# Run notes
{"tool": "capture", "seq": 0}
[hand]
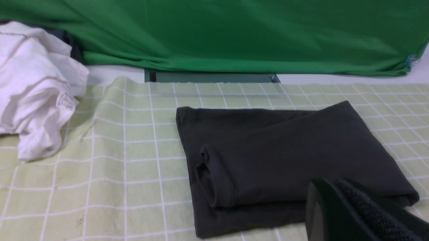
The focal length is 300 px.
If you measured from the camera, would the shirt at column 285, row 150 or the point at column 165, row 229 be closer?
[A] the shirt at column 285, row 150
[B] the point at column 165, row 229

[B] the point at column 165, row 229

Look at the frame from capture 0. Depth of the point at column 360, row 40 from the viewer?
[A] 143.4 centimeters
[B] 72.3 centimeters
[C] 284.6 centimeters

[B] 72.3 centimeters

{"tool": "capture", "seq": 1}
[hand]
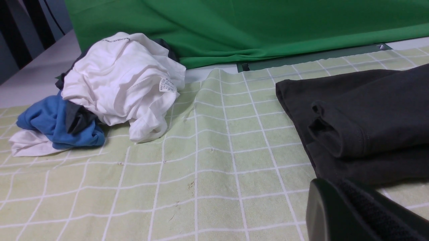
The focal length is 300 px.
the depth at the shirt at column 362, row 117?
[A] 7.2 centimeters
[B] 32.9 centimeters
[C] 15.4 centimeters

[B] 32.9 centimeters

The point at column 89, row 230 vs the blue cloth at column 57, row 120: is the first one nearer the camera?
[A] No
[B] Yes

[B] Yes

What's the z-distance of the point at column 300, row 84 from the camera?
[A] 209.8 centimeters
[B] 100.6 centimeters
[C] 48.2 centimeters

[C] 48.2 centimeters

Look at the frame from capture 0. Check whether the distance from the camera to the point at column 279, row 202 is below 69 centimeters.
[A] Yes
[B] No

[A] Yes

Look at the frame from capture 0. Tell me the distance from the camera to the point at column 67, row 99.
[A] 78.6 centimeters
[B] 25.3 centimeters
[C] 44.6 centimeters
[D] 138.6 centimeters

[C] 44.6 centimeters

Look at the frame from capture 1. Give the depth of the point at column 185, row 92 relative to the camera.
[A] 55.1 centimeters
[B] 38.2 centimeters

[A] 55.1 centimeters

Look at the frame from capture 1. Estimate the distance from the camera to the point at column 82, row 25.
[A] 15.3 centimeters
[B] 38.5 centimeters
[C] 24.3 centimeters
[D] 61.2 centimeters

[D] 61.2 centimeters

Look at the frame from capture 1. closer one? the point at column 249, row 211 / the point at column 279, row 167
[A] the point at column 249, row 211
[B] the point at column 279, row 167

[A] the point at column 249, row 211

